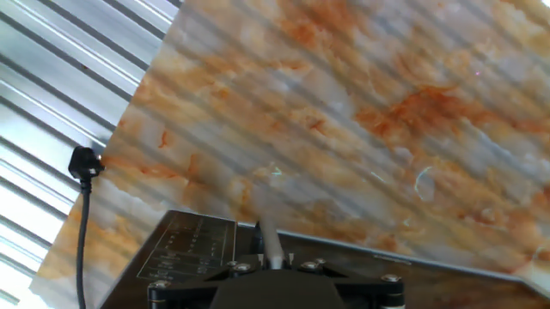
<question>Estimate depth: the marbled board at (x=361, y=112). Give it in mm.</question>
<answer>about 478 millimetres</answer>
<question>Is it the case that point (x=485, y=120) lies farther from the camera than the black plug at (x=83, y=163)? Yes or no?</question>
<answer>yes</answer>
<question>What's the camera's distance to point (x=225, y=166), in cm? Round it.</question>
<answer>about 47 centimetres</answer>
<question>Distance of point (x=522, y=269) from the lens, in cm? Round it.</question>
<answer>about 53 centimetres</answer>
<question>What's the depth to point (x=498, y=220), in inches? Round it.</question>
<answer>about 20 inches</answer>
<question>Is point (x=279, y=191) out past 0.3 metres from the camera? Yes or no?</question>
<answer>yes</answer>
